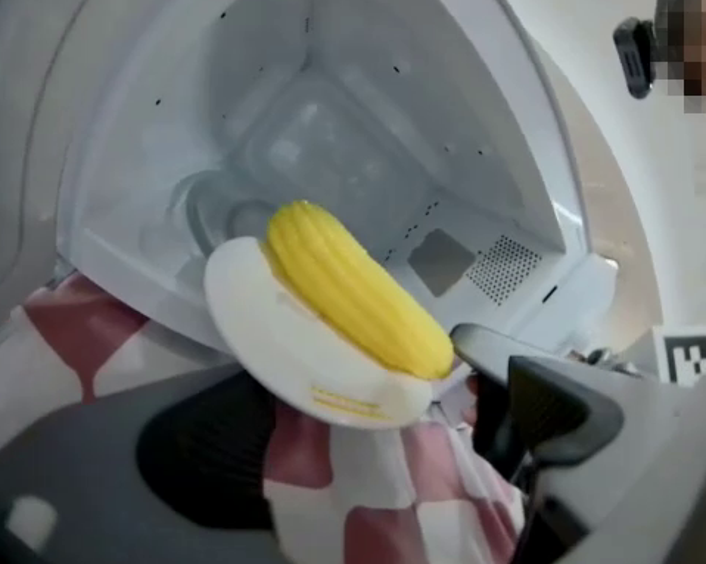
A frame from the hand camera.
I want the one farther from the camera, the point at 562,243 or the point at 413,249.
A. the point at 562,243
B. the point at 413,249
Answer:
B
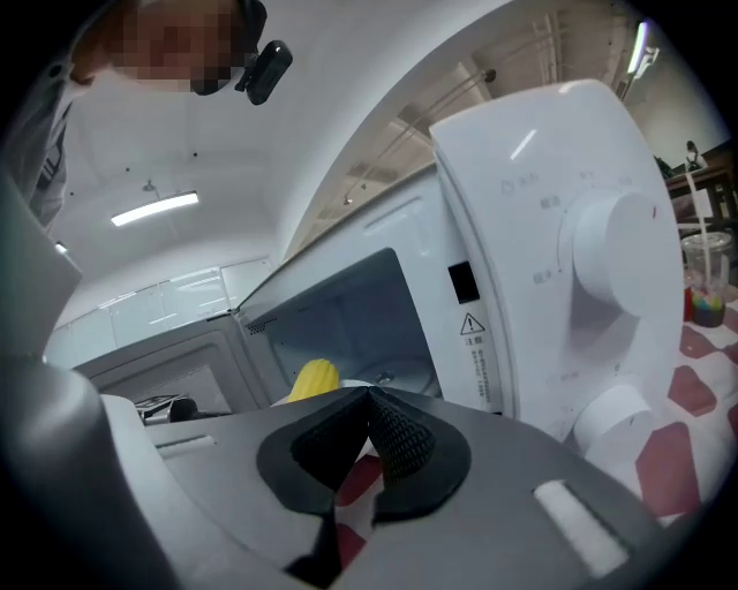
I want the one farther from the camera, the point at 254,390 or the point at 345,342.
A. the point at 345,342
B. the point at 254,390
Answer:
A
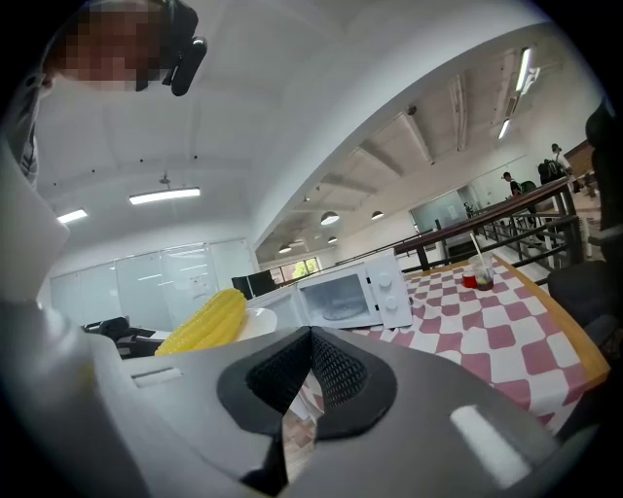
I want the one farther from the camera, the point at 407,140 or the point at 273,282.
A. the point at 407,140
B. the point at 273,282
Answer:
A
